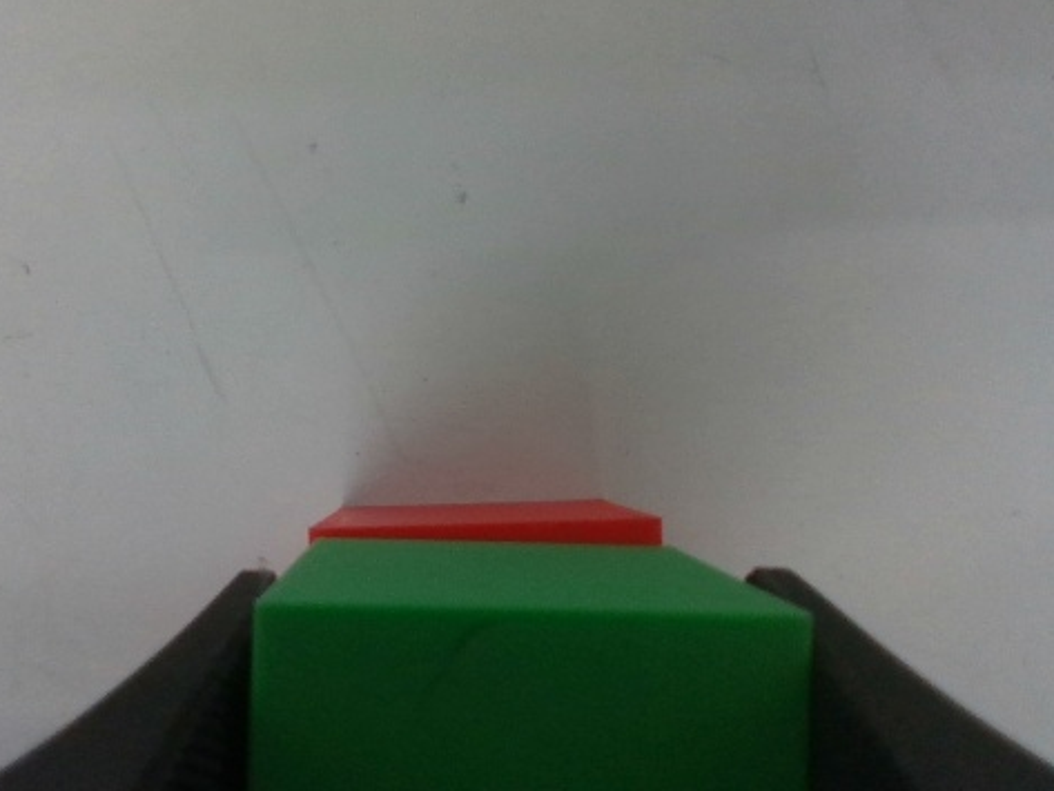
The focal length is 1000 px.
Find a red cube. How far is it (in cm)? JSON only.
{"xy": [489, 524], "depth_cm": 16.7}
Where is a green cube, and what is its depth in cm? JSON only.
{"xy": [531, 671], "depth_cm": 8.5}
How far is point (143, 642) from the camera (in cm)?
17.0
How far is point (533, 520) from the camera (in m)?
0.168
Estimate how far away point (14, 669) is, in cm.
16.9
